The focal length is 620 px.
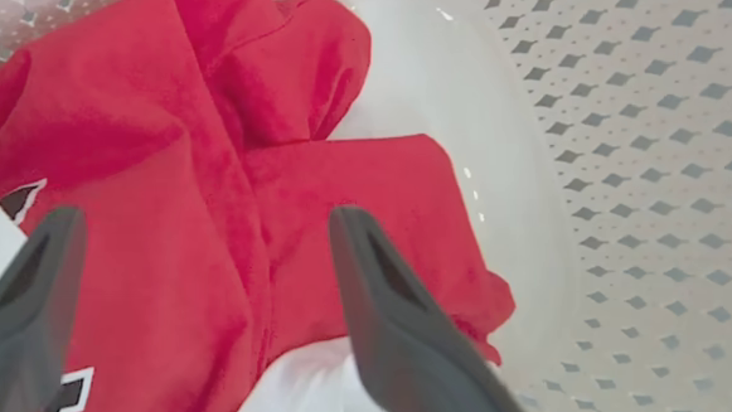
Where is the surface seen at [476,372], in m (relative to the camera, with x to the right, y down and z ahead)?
(0.011, 0.017, 0.069)

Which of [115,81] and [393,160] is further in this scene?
[393,160]

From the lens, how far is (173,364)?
0.552 feet

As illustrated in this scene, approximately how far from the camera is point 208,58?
8.39 inches

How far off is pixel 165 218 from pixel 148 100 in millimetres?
40

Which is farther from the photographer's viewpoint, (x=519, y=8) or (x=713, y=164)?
(x=519, y=8)

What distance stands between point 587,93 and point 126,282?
0.194m

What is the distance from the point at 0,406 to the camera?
62 mm

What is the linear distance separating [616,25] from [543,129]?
0.057 meters

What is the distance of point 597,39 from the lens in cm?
25.2

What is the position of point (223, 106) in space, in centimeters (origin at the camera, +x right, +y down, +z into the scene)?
(-5.1, -3.6, 21.6)

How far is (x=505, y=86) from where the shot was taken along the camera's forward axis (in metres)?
0.291

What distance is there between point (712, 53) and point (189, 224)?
0.568 ft

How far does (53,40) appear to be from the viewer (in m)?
0.176

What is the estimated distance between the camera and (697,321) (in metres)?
0.240

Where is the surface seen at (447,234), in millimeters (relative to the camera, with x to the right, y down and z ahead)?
(29, 11, 245)

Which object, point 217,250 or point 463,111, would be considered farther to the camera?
point 463,111

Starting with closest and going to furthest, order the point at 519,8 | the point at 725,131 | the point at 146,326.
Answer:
1. the point at 146,326
2. the point at 725,131
3. the point at 519,8

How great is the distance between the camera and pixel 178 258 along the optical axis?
6.80 inches

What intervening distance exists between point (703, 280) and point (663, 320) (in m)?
0.021

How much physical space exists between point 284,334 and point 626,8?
0.165 meters

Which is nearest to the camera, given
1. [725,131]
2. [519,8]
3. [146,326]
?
[146,326]

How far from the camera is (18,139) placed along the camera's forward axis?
167 millimetres
